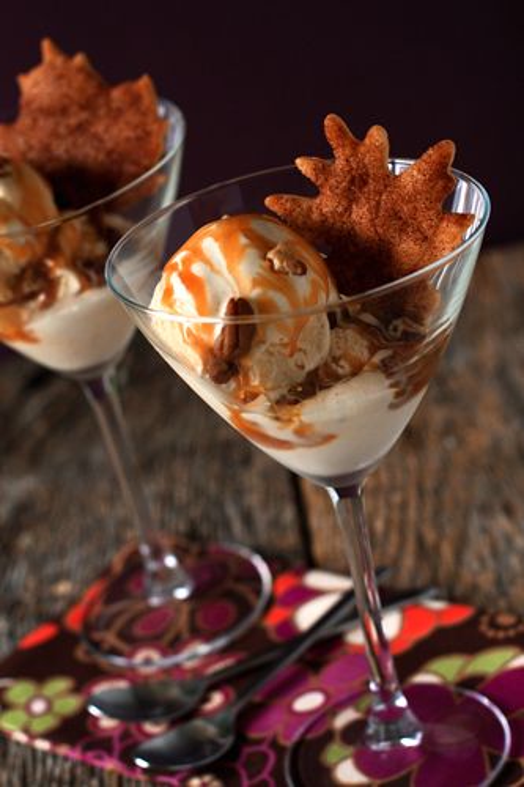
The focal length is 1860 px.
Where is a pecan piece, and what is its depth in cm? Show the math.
Location: (230, 342)
Endpoints: (217, 383), (246, 299)
Size in pixels = sqrt((246 - 217)^2 + (383 - 299)^2) = 89 px
True size ≈ 2.2 cm
Depth = focal length * true size / size in pixels = 1860 * 2.2 / 89 = 46.0 cm
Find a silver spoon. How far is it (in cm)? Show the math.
Location: (224, 721)
Endpoints: (145, 768), (351, 600)
Size in pixels = sqrt((351 - 145)^2 + (768 - 600)^2) = 266 px
True size ≈ 8.3 cm
Depth = focal length * true size / size in pixels = 1860 * 8.3 / 266 = 58.0 cm
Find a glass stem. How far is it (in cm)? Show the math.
Location: (378, 650)
Endpoints: (346, 487), (397, 745)
Size in pixels = sqrt((397 - 346)^2 + (745 - 487)^2) = 263 px
True size ≈ 7.8 cm
Depth = focal length * true size / size in pixels = 1860 * 7.8 / 263 = 55.2 cm
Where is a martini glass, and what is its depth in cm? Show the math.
Location: (343, 466)
Endpoints: (263, 173), (428, 783)
Size in pixels = sqrt((428 - 263)^2 + (783 - 173)^2) = 632 px
True size ≈ 17.4 cm
Depth = focal length * true size / size in pixels = 1860 * 17.4 / 632 = 51.2 cm
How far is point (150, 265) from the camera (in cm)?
53.5
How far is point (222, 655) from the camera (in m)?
0.629
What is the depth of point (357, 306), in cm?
46.4
